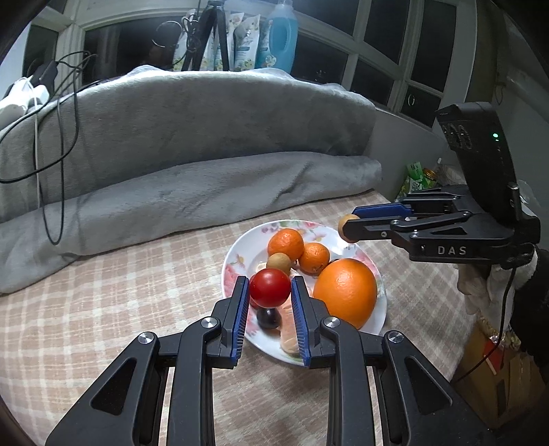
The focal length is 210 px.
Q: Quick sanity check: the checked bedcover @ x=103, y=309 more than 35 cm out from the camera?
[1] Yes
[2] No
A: [2] No
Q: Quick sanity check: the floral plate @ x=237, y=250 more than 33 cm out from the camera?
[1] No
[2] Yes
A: [1] No
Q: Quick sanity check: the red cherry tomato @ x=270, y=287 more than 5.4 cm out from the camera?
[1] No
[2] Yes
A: [2] Yes
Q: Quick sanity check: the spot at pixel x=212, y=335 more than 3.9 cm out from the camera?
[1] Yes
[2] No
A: [1] Yes
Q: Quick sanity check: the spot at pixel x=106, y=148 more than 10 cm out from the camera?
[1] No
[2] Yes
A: [2] Yes
